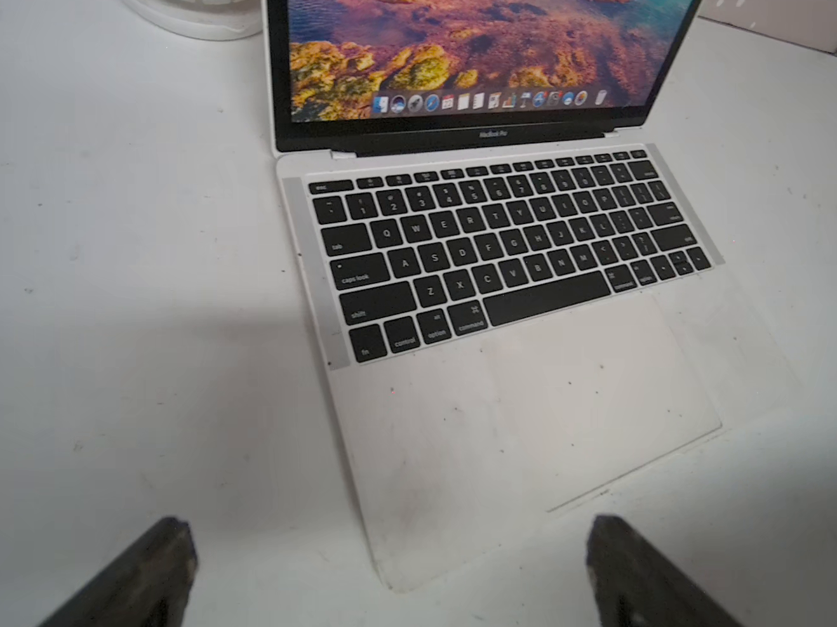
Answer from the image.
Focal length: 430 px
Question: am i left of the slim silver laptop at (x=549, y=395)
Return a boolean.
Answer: True

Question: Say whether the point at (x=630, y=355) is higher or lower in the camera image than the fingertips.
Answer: Higher

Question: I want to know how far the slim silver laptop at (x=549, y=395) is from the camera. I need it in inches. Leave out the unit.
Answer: 9.4

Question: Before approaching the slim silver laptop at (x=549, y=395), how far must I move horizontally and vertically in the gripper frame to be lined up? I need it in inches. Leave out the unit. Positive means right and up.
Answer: [3.4, -2.6]

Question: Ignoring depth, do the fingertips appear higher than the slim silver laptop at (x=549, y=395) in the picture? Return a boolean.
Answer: False

